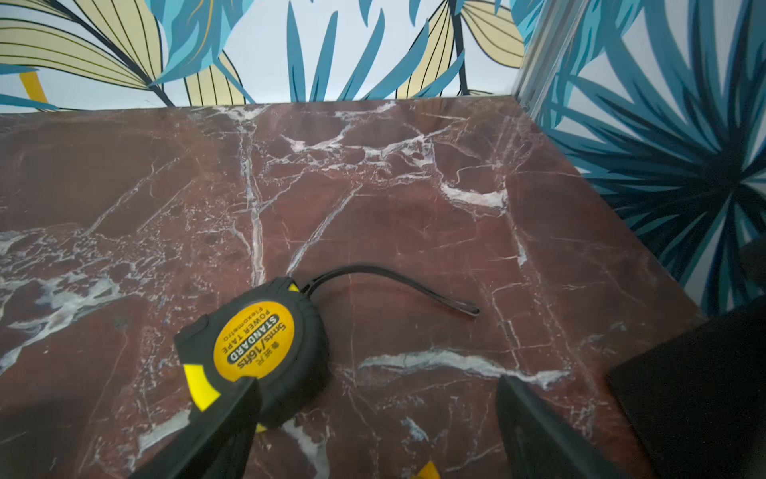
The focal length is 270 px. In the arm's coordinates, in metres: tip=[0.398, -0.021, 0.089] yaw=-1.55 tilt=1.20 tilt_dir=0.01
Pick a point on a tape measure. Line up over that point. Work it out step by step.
Tape measure: at (256, 344)
Going straight down, the gripper lands at: (373, 429)
Gap right in the image ≈ -0.061 m
Gap up in the image ≈ 0.028 m
Image right, in the arm's axes = (cos(yaw), sin(yaw)) = (cos(-1.55), sin(-1.55)) = (0.021, -1.000)
Image up, in the arm's axes = (-sin(yaw), cos(yaw)) = (1.000, 0.021)
Move = gap right · image right + gap up · image up = -0.061 · (0.021, -1.000) + 0.028 · (1.000, 0.021) = (0.027, 0.062) m
Goal = tip + move = (0.398, -0.021) + (0.027, 0.062) = (0.425, 0.041) m
Distance to move = √(0.027² + 0.062²) = 0.068 m
Lined up already (within 0.02 m)? 0.068 ≥ 0.02, so no
